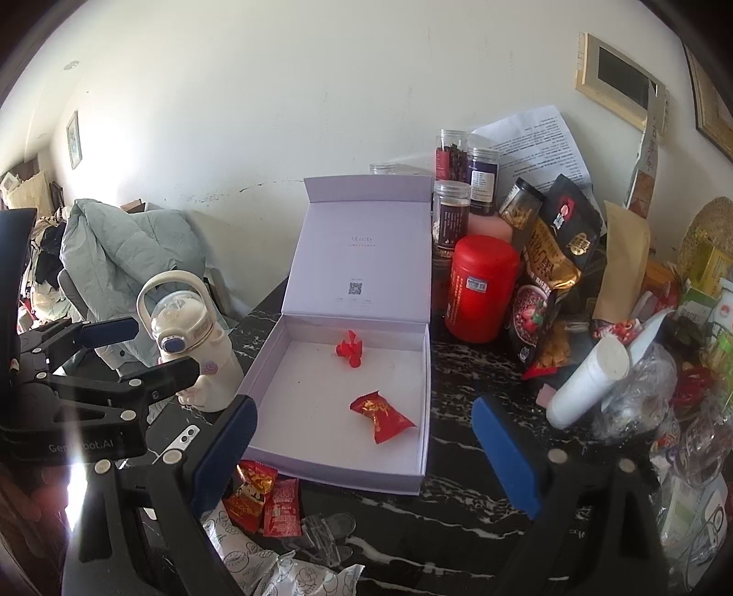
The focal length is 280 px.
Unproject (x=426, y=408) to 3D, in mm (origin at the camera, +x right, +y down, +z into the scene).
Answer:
(68, 99, 291)

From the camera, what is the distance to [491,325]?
41.0cm

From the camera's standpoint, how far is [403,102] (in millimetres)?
435

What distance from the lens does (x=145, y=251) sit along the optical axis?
25.14 inches

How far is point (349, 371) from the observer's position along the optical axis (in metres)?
0.404

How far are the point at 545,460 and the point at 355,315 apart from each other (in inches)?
14.04

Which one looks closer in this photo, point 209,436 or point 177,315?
point 209,436

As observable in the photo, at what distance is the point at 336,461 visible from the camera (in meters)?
0.294

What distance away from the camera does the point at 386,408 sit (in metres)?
0.317

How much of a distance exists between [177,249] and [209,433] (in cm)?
91.5

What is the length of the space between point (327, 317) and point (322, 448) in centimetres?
19.1

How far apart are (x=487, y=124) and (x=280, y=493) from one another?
662mm

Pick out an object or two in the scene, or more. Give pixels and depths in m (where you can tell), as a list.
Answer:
- handle (178, 277): 0.259 m
- open lavender box (424, 394)
- red wrapped candy (381, 415): 0.309 m

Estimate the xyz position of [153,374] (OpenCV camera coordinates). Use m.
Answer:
(-0.110, 0.030, 0.115)

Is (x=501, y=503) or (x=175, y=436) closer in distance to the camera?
(x=501, y=503)

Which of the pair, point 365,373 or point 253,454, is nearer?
point 253,454

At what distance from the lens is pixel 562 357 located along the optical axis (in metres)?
0.335

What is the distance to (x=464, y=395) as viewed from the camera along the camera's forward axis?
0.362 metres
